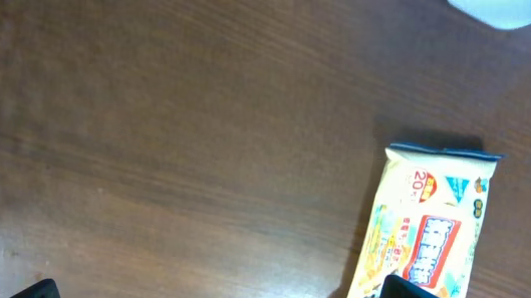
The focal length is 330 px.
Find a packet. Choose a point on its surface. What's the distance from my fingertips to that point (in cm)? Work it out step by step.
Where the fingertips would meet: pixel (219, 296), depth ≈ 9.5 cm
Packet: pixel (430, 202), depth ≈ 32.7 cm
Forward = object depth − fingertip depth = 32.7 − 9.5 = 23.2 cm
Right of the fingertips ≈ 21.0 cm
Down from the fingertips ≈ -1.3 cm
Total distance = √(forward² + right² + down²) = √(23.2² + 21.0² + (-1.3)²) = 31.3 cm
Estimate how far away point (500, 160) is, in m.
0.372
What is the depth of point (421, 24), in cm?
33.2
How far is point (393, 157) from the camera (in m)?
0.321
